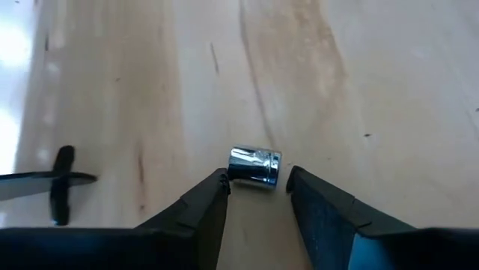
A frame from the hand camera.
- What's the small silver socket's width? (in inches) Digits only.
= 0.8
